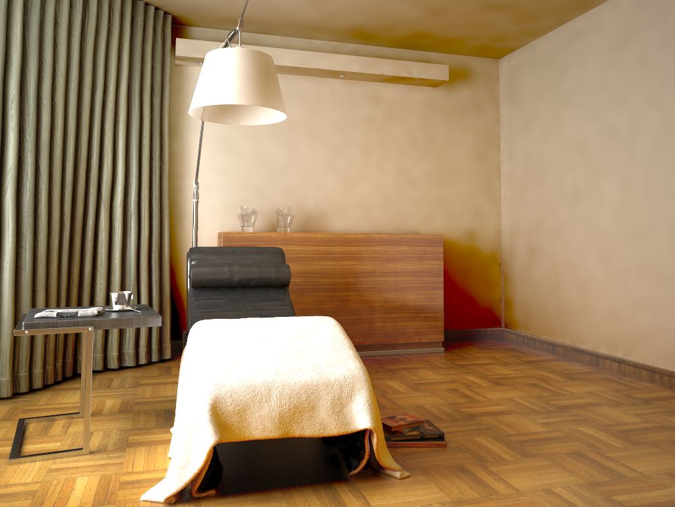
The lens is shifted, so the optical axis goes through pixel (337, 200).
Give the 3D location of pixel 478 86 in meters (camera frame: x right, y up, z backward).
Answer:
(1.25, 1.01, -5.15)

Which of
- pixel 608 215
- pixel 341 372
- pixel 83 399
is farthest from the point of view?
pixel 608 215

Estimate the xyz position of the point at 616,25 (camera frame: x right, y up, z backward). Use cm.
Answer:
(185, 117, -388)

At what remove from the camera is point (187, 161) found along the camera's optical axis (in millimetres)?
4405

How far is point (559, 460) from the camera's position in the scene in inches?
88.2

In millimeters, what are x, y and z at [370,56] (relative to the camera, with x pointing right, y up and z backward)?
(279, 1211, -4883)

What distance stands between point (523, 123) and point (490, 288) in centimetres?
143

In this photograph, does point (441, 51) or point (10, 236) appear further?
point (441, 51)

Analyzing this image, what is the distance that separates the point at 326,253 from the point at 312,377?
7.18 feet

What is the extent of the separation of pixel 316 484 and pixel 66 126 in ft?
8.40

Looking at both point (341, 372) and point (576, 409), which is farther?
point (576, 409)

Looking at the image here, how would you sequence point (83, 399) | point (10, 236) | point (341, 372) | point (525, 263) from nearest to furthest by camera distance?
point (341, 372), point (83, 399), point (10, 236), point (525, 263)

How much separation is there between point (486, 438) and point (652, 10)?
9.08 feet

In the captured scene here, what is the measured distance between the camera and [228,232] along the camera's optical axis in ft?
13.2

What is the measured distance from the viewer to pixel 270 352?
83.9 inches

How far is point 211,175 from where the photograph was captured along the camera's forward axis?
14.6 feet

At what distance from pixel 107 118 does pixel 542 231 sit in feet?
10.8

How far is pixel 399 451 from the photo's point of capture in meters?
2.32

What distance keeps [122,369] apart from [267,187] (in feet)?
5.45

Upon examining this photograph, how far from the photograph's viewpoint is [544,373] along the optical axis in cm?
372

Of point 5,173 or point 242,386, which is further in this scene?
point 5,173

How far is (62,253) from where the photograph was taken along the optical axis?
3425 millimetres

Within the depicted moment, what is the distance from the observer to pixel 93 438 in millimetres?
2455
